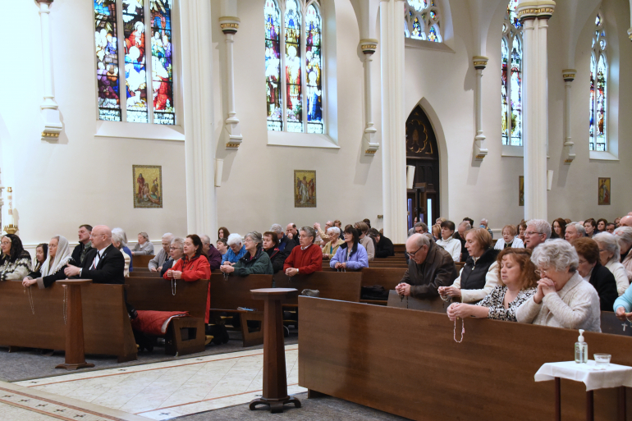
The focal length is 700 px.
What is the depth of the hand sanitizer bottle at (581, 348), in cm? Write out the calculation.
Edges: (581, 328), (581, 363)
Actual size ≈ 15.6 cm
Size in pixels = 363 − 328 = 35 px
Distance from the camera = focal length × actual size / size in pixels = 700 × 15.6 / 35 = 312.0 cm
